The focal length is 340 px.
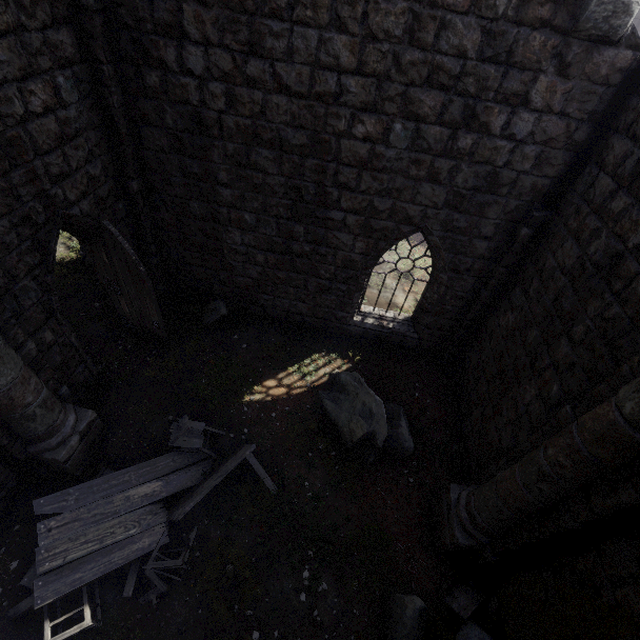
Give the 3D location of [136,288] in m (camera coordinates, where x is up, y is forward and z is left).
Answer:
(0.68, 7.33, 4.04)

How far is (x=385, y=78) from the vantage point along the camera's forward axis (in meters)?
5.60

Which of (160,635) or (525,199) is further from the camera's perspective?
(525,199)

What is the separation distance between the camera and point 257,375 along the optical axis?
337 inches

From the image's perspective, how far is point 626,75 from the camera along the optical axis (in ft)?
17.2

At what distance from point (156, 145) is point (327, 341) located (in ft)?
20.4

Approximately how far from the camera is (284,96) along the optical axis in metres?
5.95

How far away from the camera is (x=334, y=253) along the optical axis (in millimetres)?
8027

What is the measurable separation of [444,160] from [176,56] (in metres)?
5.05

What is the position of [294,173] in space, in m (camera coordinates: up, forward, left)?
(2.98, 6.87, 0.53)

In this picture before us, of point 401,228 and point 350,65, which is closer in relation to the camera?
point 350,65

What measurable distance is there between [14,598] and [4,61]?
7874 millimetres

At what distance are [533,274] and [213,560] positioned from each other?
8.02m

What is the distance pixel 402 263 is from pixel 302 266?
5731 mm

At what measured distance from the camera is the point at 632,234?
4724mm

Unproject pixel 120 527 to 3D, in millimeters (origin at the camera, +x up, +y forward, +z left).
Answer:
(-3497, 5565, 3359)

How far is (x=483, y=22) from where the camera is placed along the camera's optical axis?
198 inches

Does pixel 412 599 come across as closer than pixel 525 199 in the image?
Yes

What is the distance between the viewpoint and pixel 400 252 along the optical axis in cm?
1344

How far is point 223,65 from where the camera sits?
19.0 ft

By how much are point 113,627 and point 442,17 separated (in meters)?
10.4
